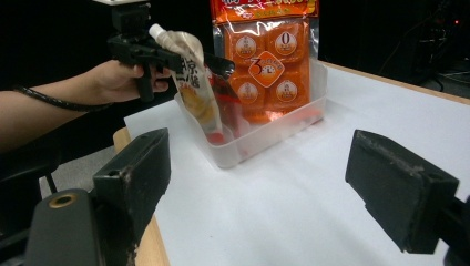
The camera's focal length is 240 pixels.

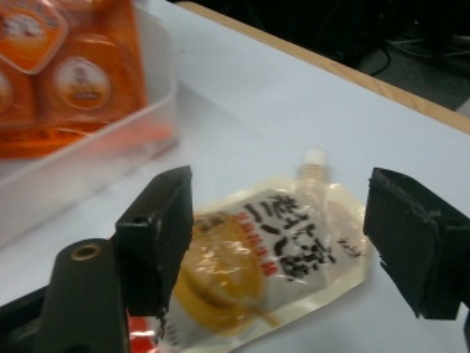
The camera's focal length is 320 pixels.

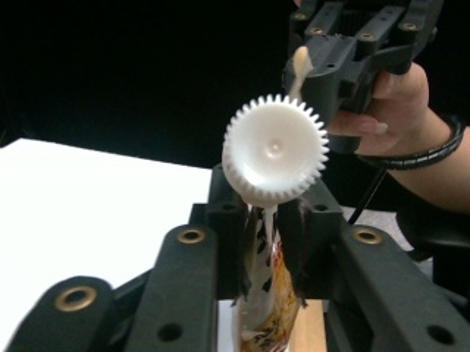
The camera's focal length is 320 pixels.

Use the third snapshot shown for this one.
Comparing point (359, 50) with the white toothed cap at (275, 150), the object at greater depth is point (359, 50).
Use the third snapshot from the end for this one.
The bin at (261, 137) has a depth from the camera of 36.5 cm.
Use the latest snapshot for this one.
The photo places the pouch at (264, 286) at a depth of 8.6 cm.
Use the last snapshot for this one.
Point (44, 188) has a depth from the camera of 45.6 cm.
